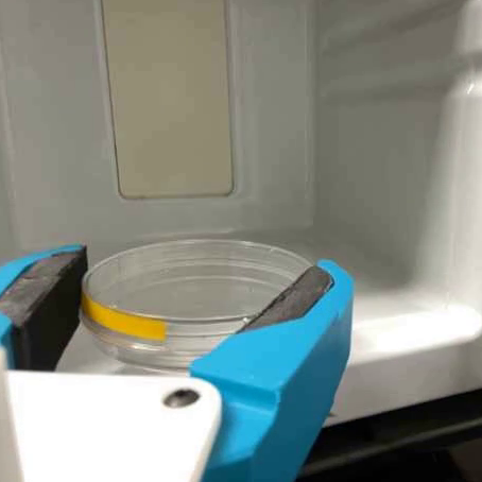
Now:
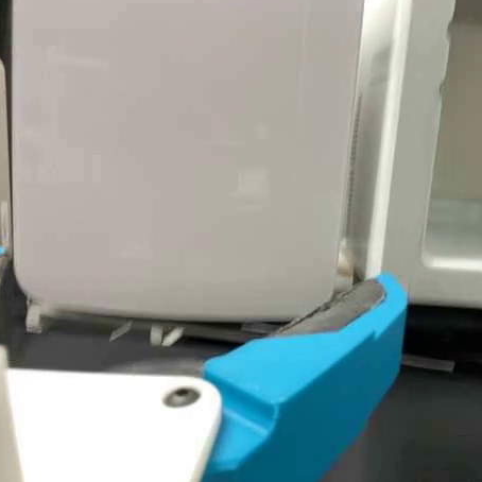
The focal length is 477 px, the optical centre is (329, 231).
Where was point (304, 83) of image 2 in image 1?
out of view
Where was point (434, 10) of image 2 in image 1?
out of view
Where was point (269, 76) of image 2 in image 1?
out of view
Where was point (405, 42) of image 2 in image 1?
out of view
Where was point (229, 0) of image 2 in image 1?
out of view
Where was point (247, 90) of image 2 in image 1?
out of view
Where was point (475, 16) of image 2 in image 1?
out of view
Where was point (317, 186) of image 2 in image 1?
out of view
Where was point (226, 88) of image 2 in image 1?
out of view
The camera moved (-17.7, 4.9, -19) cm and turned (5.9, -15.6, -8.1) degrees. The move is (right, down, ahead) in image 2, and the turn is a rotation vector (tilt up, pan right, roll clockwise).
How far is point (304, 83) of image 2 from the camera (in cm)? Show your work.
In image 1: out of view, so can't triangulate
Depth ≈ 32.5 cm
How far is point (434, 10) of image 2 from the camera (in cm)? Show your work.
In image 1: out of view, so can't triangulate
Depth ≈ 31.5 cm
